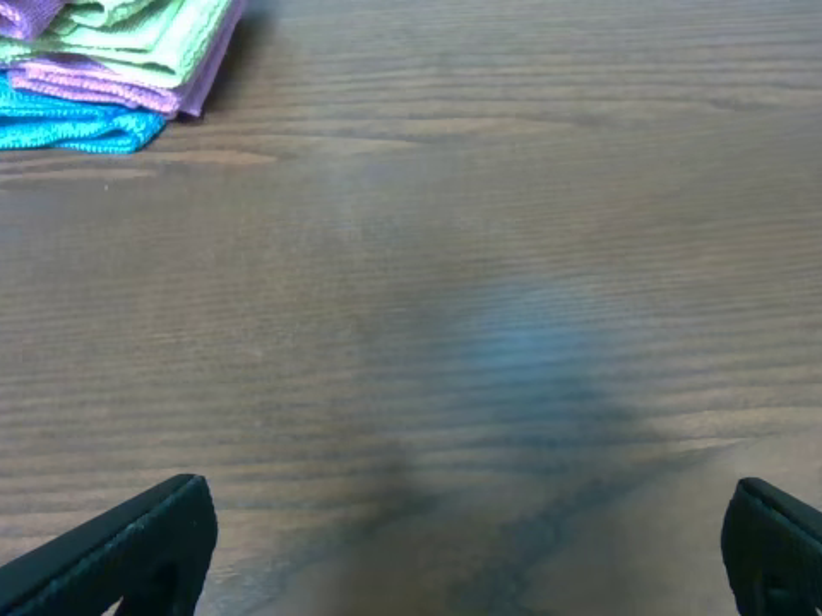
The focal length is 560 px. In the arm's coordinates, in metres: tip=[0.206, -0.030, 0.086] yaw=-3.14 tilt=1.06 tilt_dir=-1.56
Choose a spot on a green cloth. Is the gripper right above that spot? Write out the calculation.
Green cloth: pixel (149, 48)
Going straight down, the gripper lands at: (461, 590)
Error right in the picture ~ -0.147 m
Error up in the picture ~ 0.217 m
Picture right, in the arm's axes = (cos(yaw), sin(yaw)) = (cos(-3.14), sin(-3.14)) = (-1.000, -0.002)
Picture up, in the arm's axes = (-sin(yaw), cos(yaw)) = (0.002, -1.000)
Move = error right * picture right + error up * picture up = -0.147 * (-1.000, -0.002) + 0.217 * (0.002, -1.000) = (0.147, -0.217) m
Target = tip + move = (0.206, -0.030) + (0.147, -0.217) = (0.353, -0.247) m
Length of the move = sqrt(0.147**2 + (-0.217)**2) = 0.262 m
Lined up (within 0.02 m)? 0.262 >= 0.02, so no
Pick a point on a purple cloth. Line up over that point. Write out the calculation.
Purple cloth: pixel (71, 77)
Going straight down, the gripper lands at: (461, 590)
Error right in the picture ~ -0.185 m
Error up in the picture ~ 0.207 m
Picture right, in the arm's axes = (cos(yaw), sin(yaw)) = (cos(-3.14), sin(-3.14)) = (-1.000, -0.002)
Picture up, in the arm's axes = (-sin(yaw), cos(yaw)) = (0.002, -1.000)
Move = error right * picture right + error up * picture up = -0.185 * (-1.000, -0.002) + 0.207 * (0.002, -1.000) = (0.185, -0.207) m
Target = tip + move = (0.206, -0.030) + (0.185, -0.207) = (0.391, -0.237) m
Length of the move = sqrt(0.185**2 + (-0.207)**2) = 0.278 m
Lined up before the move (within 0.02 m)? 0.278 >= 0.02, so no
